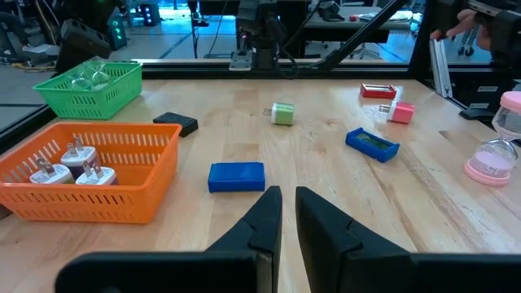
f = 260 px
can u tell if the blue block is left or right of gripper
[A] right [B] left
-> B
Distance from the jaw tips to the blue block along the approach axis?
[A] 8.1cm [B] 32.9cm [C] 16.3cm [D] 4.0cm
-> C
